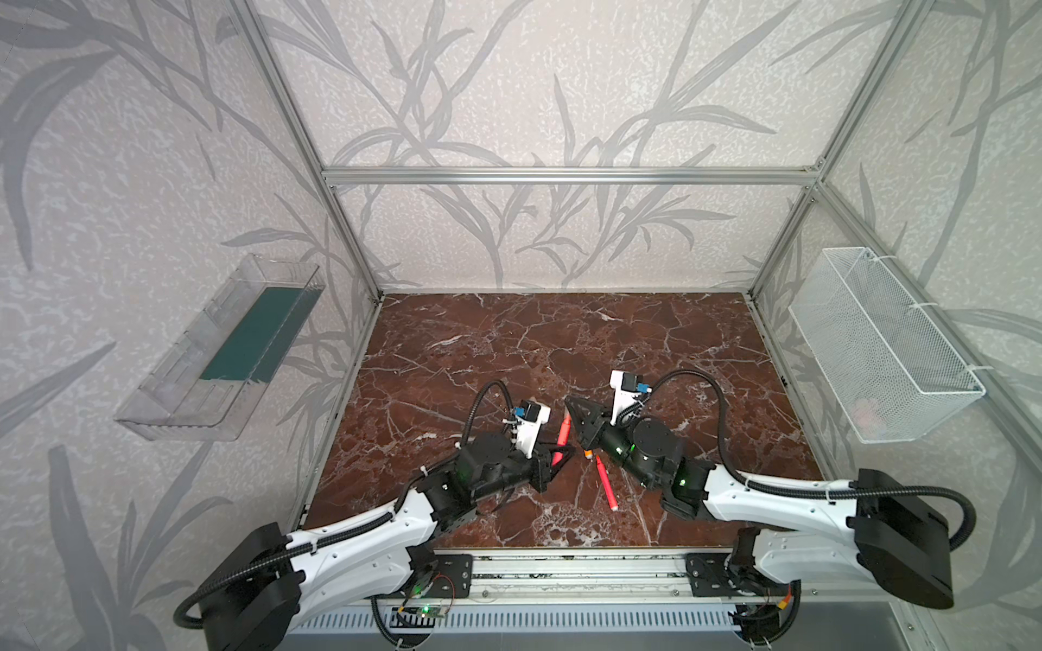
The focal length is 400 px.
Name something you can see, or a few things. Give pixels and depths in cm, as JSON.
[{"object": "aluminium cage frame", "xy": [372, 284], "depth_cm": 122.6}]
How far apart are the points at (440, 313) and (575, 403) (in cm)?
62.8
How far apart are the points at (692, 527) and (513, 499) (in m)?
0.372
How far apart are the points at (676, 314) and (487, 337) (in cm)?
55.8
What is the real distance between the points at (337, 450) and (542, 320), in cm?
61.2
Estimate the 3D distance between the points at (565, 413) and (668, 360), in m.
0.458
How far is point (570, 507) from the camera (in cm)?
83.5
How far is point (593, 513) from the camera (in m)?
0.830
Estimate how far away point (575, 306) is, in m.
1.200
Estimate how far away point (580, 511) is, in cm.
83.2
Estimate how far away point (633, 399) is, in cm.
67.1
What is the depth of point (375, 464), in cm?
89.7
